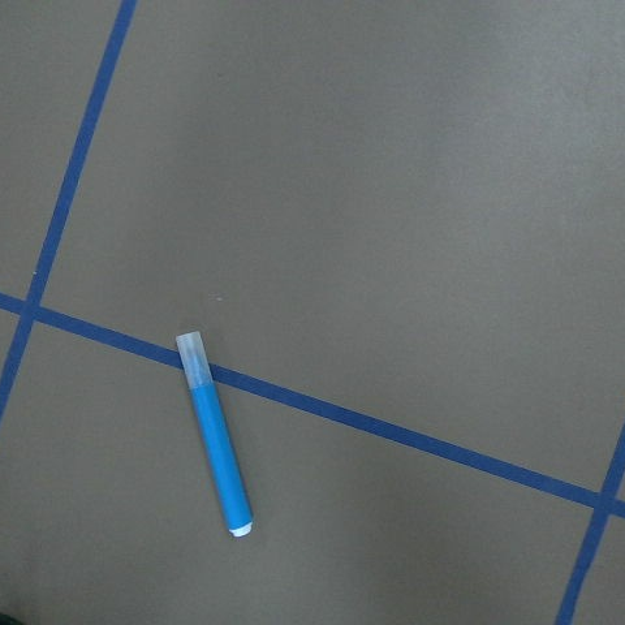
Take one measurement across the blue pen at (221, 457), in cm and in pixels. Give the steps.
Real span ≈ 13.2 cm
Edge pixels: (186, 335), (243, 534)
Span in pixels = √((243 - 186)² + (534 - 335)²) = 207 px
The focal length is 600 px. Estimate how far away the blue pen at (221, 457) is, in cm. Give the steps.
Depth = focal length · real span / span in pixels = 600 · 13.2 / 207 = 38.3 cm
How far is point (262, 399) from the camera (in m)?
0.393
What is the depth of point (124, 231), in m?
0.401
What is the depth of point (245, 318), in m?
0.395
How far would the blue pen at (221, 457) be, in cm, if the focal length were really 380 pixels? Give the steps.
Depth = focal length · real span / span in pixels = 380 · 13.2 / 207 = 24.2 cm
